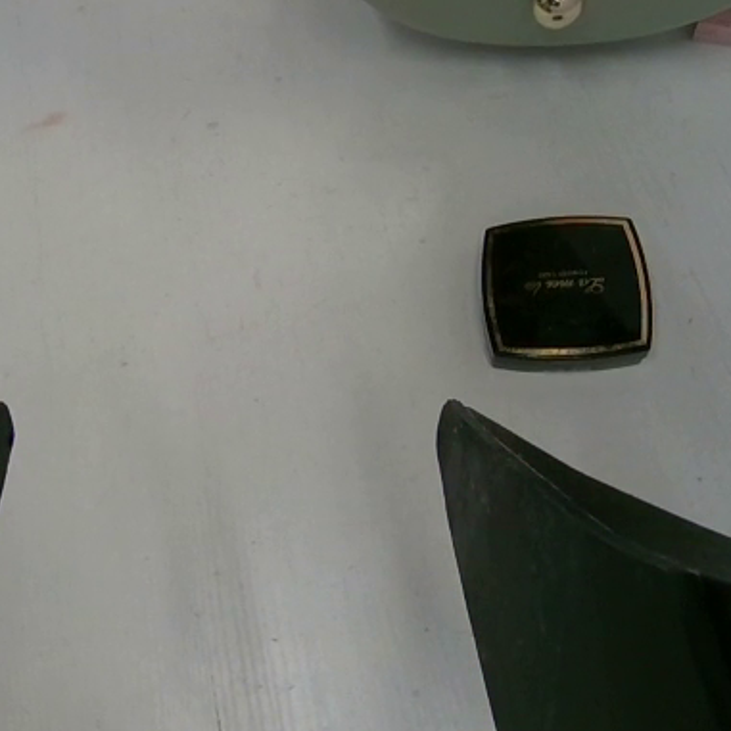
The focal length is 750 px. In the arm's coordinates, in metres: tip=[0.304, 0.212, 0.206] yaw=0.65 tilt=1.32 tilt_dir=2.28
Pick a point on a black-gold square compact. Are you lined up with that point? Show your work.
Black-gold square compact: at (566, 281)
Going straight down, the gripper lands at: (336, 560)
Error right in the image: about 0.105 m
Error up in the image: about 0.109 m
Image right, in the arm's axes = (cos(yaw), sin(yaw)) = (cos(0.65), sin(0.65)) = (0.796, 0.605)
Image up, in the arm's axes = (-sin(yaw), cos(yaw)) = (-0.605, 0.796)
Move = error right * image right + error up * image up = 0.105 * (0.796, 0.605) + 0.109 * (-0.605, 0.796) = (0.018, 0.150) m
New position = tip + move = (0.304, 0.212) + (0.018, 0.150) = (0.322, 0.362) m
Distance to move = sqrt(0.018^2 + 0.150^2) = 0.151 m
Lined up (within 0.02 m)? 0.151 >= 0.02, so no
